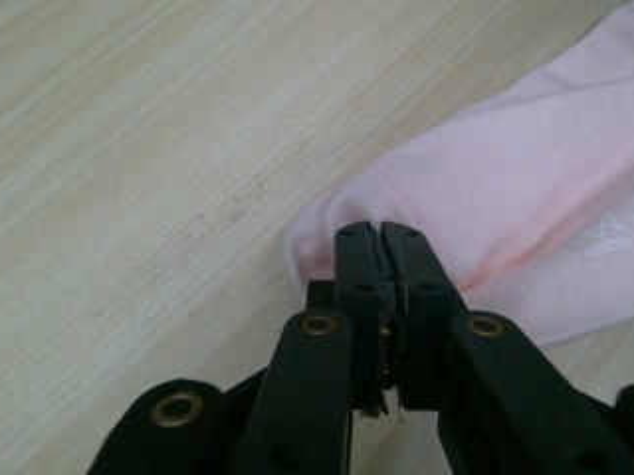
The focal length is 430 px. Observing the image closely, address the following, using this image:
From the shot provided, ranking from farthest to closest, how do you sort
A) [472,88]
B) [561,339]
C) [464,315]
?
[472,88] > [561,339] > [464,315]

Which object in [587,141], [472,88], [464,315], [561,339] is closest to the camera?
[464,315]

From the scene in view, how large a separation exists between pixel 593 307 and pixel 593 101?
0.215 feet

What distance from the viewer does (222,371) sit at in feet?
0.381

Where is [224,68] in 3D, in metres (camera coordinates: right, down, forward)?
(-0.031, -0.058, 0.148)

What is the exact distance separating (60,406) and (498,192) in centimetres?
12.7

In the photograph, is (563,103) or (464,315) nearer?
(464,315)

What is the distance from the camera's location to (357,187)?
0.115m

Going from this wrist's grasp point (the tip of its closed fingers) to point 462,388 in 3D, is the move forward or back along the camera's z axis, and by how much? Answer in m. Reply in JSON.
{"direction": "back", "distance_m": 0.047}

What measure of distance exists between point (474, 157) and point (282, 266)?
0.061m

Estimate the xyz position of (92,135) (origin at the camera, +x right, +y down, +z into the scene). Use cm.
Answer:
(-7.2, -3.3, 14.1)

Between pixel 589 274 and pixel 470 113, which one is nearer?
pixel 589 274

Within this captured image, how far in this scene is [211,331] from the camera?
0.120m

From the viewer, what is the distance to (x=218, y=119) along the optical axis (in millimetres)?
141

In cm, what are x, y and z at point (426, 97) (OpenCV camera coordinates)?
(3.7, -4.6, 14.1)

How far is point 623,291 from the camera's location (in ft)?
0.322

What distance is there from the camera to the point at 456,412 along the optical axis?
7.0cm

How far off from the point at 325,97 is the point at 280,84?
0.64 inches

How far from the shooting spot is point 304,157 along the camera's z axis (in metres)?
0.136

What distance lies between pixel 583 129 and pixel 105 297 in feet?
0.471

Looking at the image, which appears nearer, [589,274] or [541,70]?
[589,274]

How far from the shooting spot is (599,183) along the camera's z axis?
0.112m

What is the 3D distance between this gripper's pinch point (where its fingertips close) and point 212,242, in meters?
0.049

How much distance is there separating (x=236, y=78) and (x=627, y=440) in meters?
0.140

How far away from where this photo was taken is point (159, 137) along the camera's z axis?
0.140 metres

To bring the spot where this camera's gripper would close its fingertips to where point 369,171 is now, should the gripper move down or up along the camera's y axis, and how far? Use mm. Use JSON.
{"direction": "up", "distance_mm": 26}

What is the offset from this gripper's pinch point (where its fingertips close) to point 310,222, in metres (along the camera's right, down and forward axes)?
(-0.017, -0.012, 0.007)
